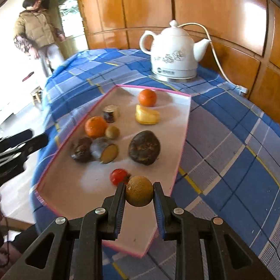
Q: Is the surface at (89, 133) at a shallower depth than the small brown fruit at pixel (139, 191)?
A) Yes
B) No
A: B
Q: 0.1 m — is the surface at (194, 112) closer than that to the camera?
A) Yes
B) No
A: B
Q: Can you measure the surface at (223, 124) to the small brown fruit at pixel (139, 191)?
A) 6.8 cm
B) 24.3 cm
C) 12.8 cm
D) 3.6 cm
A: B
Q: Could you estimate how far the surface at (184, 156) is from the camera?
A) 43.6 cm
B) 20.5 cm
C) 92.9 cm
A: B
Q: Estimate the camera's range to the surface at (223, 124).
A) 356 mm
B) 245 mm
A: B
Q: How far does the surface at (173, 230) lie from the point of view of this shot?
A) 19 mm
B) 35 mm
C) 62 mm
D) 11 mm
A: C
